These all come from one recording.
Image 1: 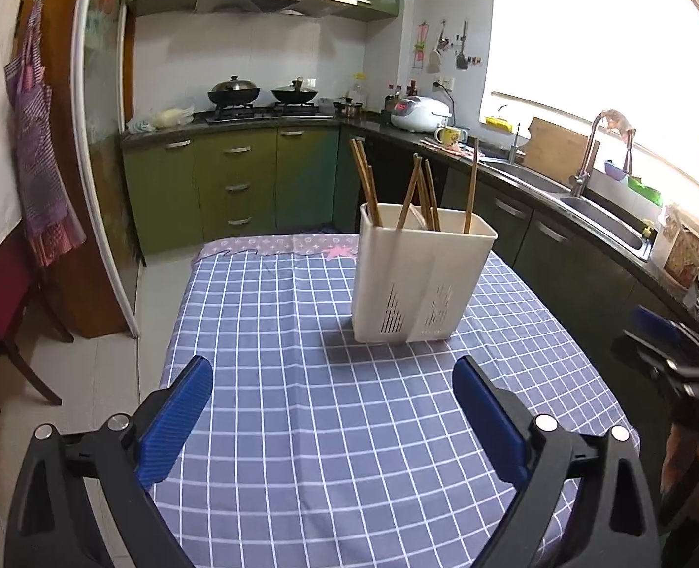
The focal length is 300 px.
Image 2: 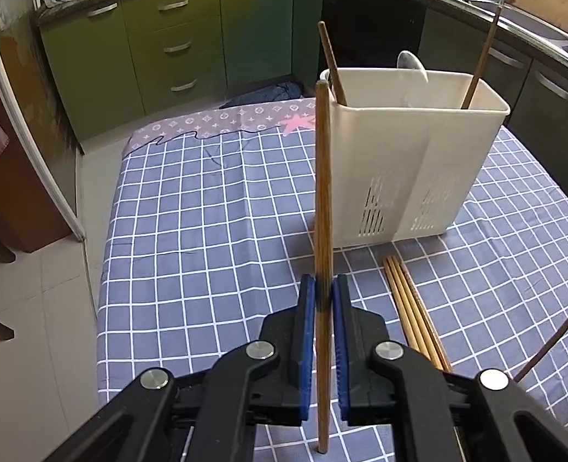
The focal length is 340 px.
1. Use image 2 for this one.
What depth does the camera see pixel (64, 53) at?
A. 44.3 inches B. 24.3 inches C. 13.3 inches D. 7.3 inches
A
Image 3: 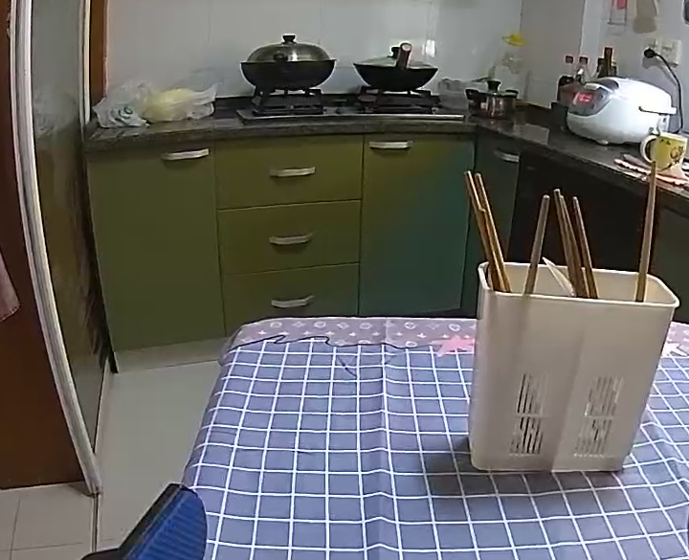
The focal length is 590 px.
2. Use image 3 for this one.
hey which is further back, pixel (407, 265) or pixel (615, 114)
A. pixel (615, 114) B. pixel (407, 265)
B
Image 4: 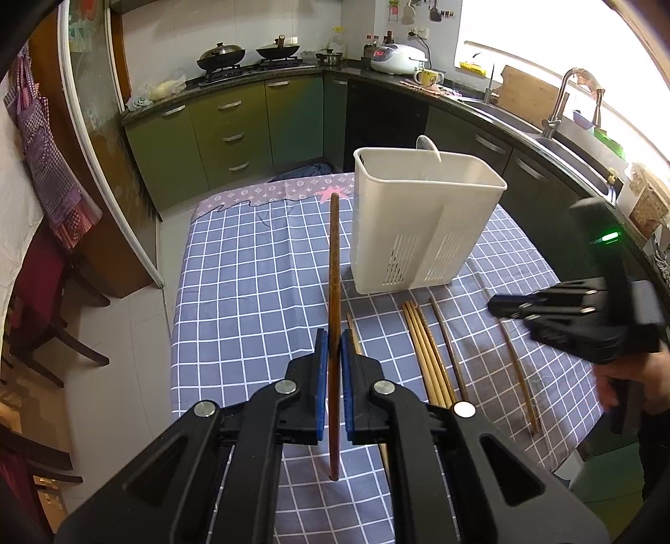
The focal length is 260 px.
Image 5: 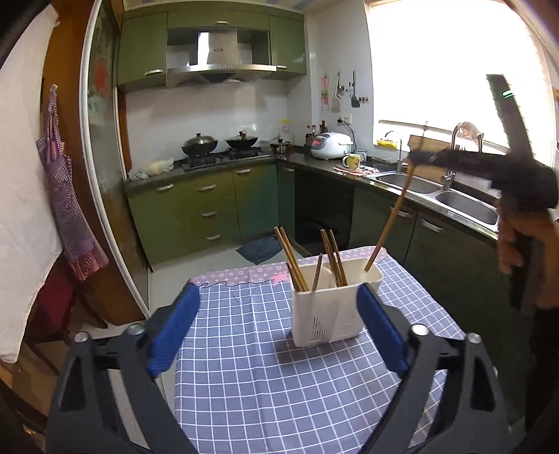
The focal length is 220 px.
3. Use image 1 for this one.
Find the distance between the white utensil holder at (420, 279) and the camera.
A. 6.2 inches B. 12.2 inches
B
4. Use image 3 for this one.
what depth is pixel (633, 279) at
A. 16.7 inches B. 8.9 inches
A
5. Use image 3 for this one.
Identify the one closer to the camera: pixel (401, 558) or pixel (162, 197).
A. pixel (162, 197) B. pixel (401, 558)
B
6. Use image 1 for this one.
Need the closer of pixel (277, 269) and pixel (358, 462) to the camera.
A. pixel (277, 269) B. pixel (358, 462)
B
